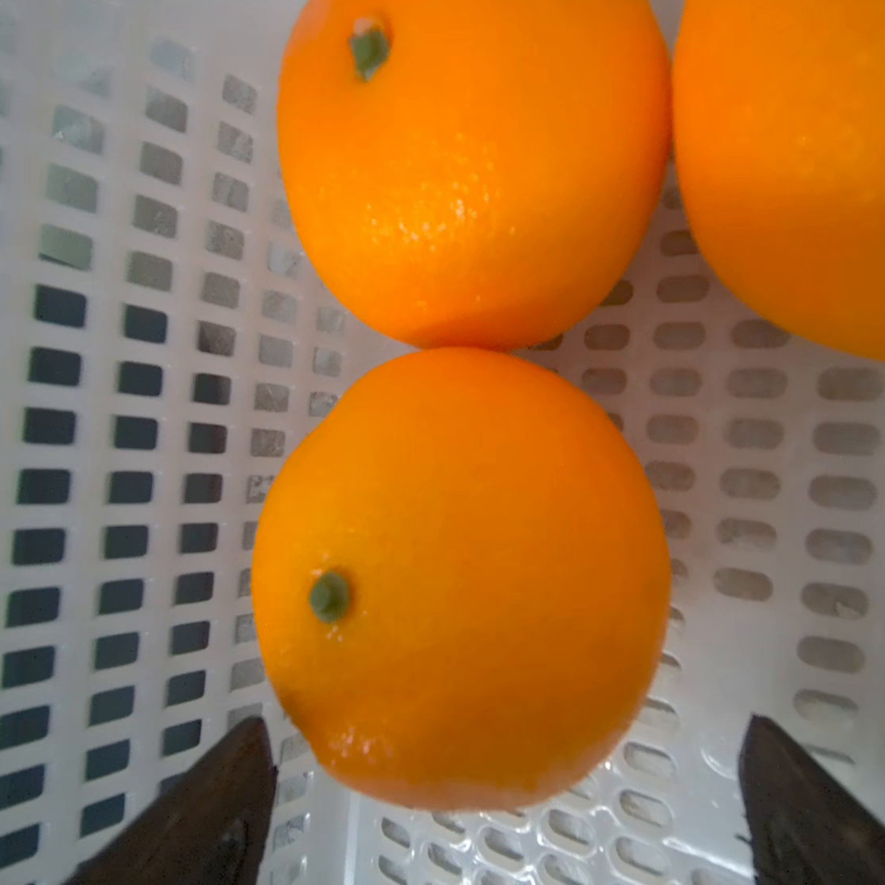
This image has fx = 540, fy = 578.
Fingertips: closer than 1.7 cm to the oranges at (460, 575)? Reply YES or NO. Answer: NO
